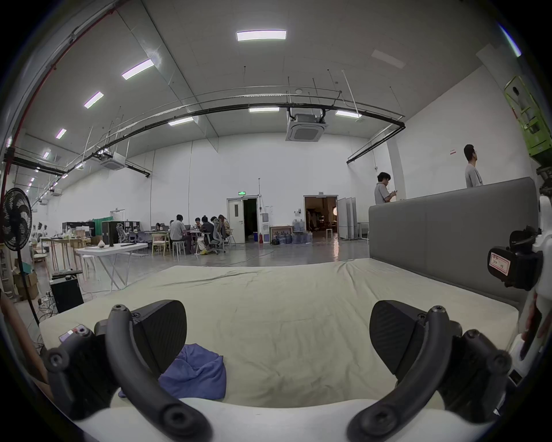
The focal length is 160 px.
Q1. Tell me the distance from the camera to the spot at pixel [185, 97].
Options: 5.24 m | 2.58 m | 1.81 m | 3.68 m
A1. 3.68 m

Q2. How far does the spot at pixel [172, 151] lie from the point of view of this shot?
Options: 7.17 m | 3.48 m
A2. 7.17 m

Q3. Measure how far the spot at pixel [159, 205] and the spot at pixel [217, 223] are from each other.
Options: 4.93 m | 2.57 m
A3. 4.93 m

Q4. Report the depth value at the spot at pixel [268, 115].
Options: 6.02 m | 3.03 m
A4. 6.02 m

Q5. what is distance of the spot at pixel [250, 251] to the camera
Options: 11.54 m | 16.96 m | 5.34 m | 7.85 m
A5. 5.34 m

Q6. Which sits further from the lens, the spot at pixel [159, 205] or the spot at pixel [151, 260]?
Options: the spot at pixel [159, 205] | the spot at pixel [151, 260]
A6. the spot at pixel [159, 205]

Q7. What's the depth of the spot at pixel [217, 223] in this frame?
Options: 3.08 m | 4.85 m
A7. 4.85 m

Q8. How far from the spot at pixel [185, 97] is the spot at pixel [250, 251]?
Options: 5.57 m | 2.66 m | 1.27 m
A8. 5.57 m

